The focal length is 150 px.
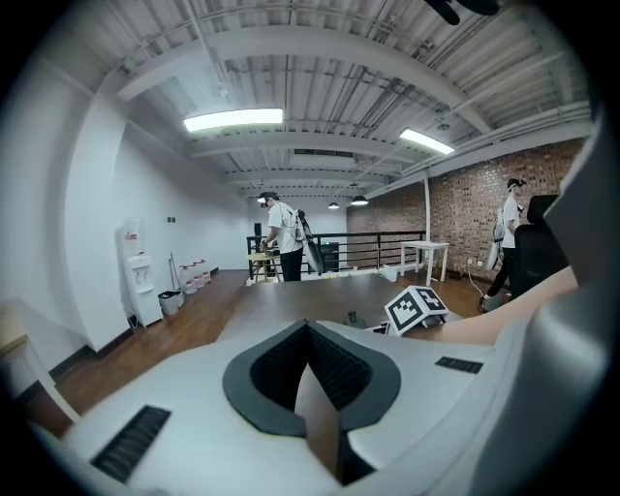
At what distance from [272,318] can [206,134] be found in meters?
3.397

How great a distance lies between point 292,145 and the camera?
8.247 feet

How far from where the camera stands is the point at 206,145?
89.16 inches

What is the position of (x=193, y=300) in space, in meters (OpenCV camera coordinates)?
(-1.889, 0.985, 2.004)

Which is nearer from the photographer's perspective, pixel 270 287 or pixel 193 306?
pixel 270 287

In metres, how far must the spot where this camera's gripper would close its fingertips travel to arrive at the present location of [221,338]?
0.425

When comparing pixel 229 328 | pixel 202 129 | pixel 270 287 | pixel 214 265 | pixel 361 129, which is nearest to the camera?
pixel 229 328

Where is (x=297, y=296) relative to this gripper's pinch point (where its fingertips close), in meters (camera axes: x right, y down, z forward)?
(-0.045, 0.207, 0.559)

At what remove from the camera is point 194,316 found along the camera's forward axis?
158.1cm

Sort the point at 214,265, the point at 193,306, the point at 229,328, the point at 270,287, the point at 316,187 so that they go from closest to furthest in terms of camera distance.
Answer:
the point at 229,328, the point at 270,287, the point at 193,306, the point at 214,265, the point at 316,187

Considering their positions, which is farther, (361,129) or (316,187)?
(316,187)

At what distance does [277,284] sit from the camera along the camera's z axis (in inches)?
32.88

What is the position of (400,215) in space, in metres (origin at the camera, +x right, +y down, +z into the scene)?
(3.093, -0.878, 4.241)

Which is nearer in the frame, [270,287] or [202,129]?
[270,287]

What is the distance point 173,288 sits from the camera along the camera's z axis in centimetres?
200.6

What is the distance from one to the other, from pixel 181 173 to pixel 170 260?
5.523ft

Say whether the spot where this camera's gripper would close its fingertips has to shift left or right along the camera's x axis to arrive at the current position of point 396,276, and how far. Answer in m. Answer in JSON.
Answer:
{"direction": "right", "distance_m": 1.864}

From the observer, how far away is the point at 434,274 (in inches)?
104.55

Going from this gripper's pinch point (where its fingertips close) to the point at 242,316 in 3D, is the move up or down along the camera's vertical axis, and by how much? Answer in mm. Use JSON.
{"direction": "down", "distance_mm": 224}

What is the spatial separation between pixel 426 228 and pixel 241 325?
441.6cm

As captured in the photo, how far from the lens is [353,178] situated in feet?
14.936

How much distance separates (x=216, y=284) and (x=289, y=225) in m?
2.378

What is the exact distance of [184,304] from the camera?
1836 millimetres

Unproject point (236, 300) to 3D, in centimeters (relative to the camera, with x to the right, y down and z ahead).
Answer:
(-114.5, 97.5, 220.6)

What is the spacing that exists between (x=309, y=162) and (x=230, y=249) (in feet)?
11.917

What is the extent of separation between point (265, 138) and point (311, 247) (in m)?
2.309

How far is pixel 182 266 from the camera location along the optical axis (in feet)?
7.405
